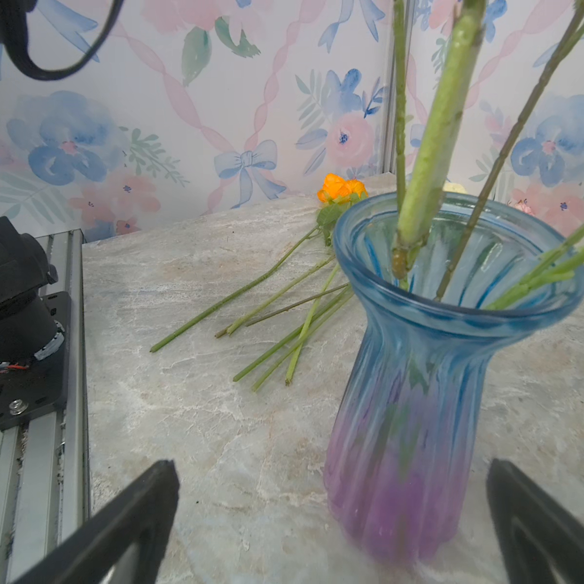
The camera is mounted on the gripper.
The vase at <401, 445> sits 0.179 m from the camera.
The side of the gripper that the vase at <401, 445> is on is the right.
